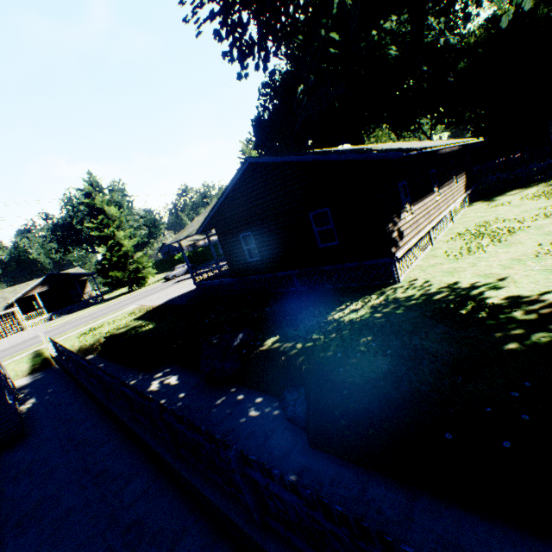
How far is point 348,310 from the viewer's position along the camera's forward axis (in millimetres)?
9766

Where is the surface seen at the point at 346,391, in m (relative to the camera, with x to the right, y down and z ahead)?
(1.47, 2.41, 5.78)

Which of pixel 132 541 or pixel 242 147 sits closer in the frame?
pixel 132 541

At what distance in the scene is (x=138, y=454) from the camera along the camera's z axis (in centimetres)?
750

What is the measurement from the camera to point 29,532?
6168mm

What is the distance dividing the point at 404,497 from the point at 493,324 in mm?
4244

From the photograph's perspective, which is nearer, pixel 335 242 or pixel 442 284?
pixel 442 284

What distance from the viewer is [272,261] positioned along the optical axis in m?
14.7

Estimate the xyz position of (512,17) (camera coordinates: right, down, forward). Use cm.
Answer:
(2780, -3033, 3241)

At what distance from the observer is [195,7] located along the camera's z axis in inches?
324

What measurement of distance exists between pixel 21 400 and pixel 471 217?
27.8 metres

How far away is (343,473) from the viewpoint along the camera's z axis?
5.14 meters

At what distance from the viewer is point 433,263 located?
37.8ft

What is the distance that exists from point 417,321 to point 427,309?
0.75 m

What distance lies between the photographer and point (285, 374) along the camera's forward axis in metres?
7.87

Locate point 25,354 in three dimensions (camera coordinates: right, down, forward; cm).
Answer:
(-1889, 595, 2081)

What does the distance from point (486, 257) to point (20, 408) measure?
21822 mm

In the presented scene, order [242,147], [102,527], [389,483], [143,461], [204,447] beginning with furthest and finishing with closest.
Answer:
[242,147] > [143,461] > [102,527] > [389,483] > [204,447]

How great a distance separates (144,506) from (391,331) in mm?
6937

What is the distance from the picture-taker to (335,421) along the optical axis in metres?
5.62

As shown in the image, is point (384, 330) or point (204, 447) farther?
point (384, 330)

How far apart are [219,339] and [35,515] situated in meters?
6.24

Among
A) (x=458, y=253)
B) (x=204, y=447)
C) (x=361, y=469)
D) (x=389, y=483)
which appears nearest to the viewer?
(x=204, y=447)
